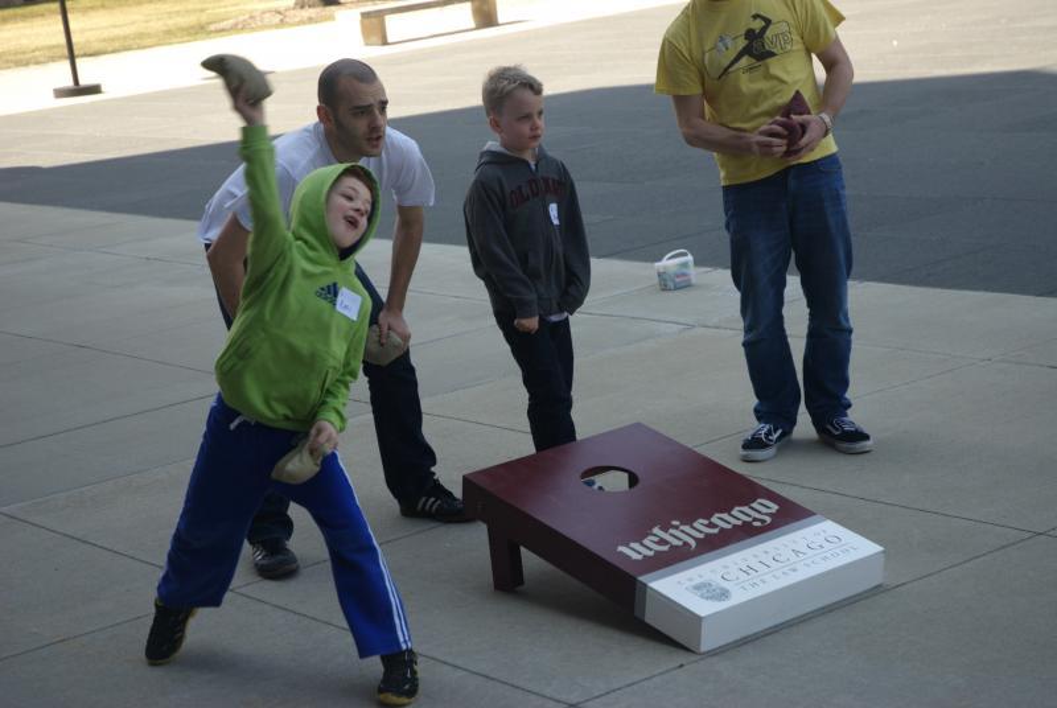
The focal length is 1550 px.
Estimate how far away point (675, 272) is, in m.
9.45
